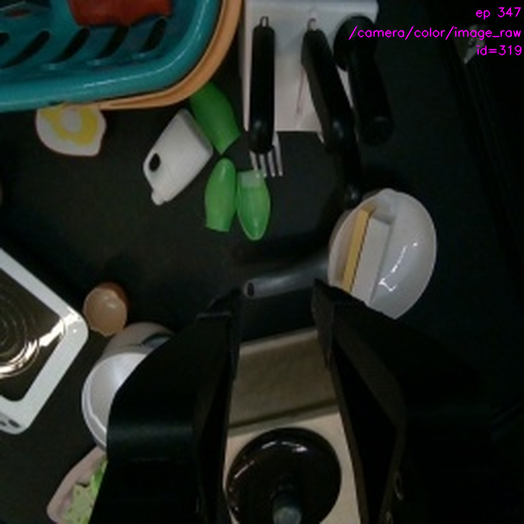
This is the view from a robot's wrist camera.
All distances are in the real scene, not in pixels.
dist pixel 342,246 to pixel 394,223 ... 2 inches
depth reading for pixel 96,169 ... 12 inches
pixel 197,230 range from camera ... 13 inches
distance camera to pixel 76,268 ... 13 inches
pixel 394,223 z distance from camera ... 13 inches
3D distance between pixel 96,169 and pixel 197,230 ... 4 inches
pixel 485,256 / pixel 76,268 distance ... 18 inches
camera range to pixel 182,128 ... 11 inches
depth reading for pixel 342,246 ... 13 inches
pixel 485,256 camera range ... 14 inches
